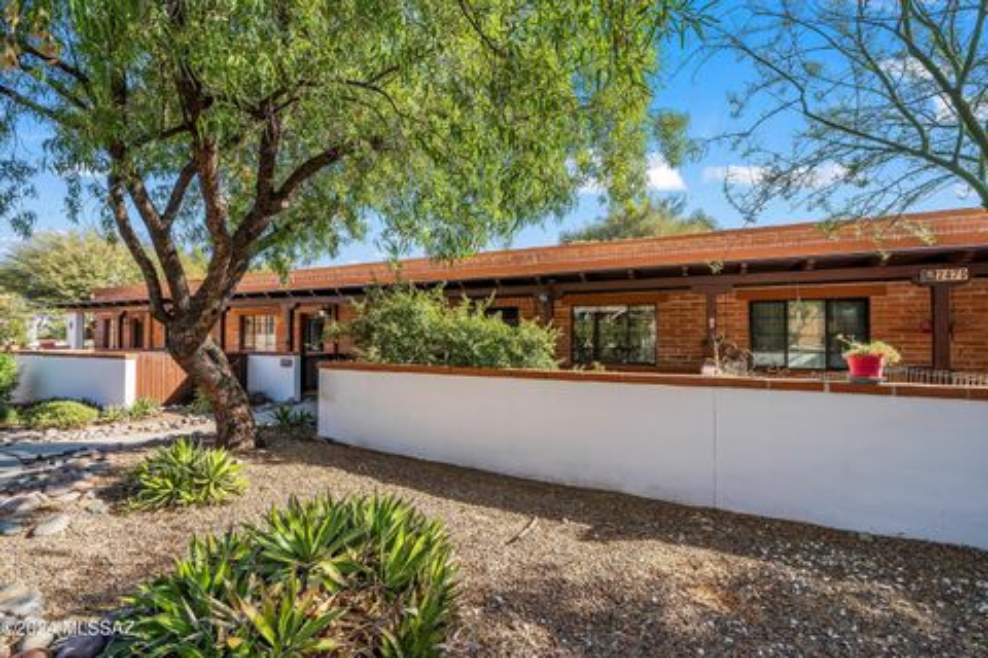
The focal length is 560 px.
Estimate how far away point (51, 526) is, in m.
4.83
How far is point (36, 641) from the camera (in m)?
3.04
